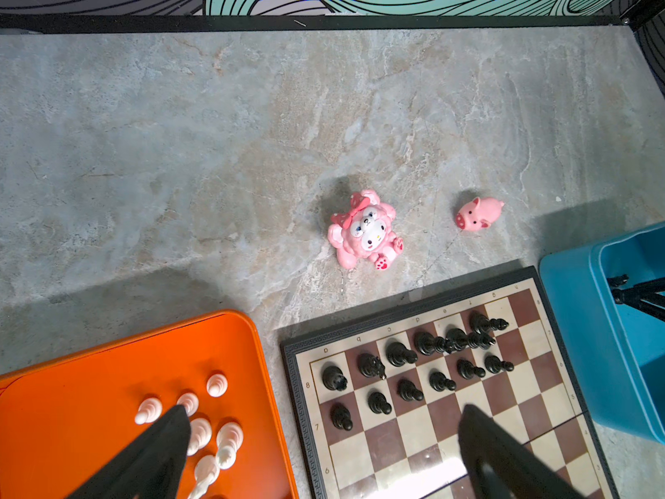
**Question:** Trading the positions of the pink pig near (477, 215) and the pink figurine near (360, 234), which of them, the pink pig or the pink figurine, moves to the left?
**Answer:** the pink pig

**Question:** Trimming one side off the image so that the pink pig is cut out, which side goes, the left or right?
**Answer:** right

**Question:** Turning the image 90 degrees counterclockwise, in which half would the orange tray near (25, 432) land, top or bottom?
**Answer:** bottom

